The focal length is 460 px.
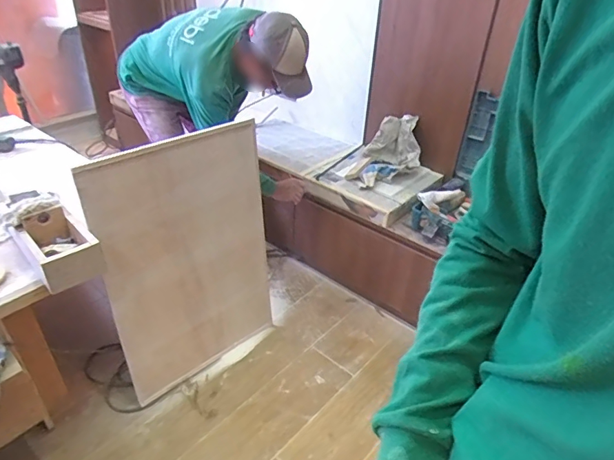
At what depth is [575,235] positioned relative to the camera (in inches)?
9.77

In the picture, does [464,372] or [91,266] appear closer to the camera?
[464,372]

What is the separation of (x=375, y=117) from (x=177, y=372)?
1.340 m

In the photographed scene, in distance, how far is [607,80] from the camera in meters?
0.226

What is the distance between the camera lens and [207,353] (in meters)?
1.638

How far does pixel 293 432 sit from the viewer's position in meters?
1.451

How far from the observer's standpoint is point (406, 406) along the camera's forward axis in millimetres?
376

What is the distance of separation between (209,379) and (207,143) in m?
0.838

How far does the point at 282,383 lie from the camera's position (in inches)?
63.47

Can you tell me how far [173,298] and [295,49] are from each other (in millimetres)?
878

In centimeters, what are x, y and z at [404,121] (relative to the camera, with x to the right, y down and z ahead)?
(41.6, -46.6, 197.4)

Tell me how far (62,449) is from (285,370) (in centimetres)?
74.9

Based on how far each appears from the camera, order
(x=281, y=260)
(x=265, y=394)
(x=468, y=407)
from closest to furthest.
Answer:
(x=468, y=407) < (x=265, y=394) < (x=281, y=260)

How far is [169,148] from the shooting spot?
127.8 centimetres

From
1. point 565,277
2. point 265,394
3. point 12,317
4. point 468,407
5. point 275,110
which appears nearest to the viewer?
point 565,277

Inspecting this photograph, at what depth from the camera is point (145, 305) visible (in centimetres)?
138.0

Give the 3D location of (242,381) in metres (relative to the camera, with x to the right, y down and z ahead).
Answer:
(-0.231, 0.540, 1.610)

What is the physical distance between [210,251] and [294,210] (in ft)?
1.989

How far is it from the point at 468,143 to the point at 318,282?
0.873 meters

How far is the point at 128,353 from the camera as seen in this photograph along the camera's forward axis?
139.3cm

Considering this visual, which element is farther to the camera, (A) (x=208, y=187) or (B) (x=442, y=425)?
(A) (x=208, y=187)

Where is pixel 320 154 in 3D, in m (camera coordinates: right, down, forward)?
(0.064, -0.355, 2.148)

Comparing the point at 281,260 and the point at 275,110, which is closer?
the point at 281,260
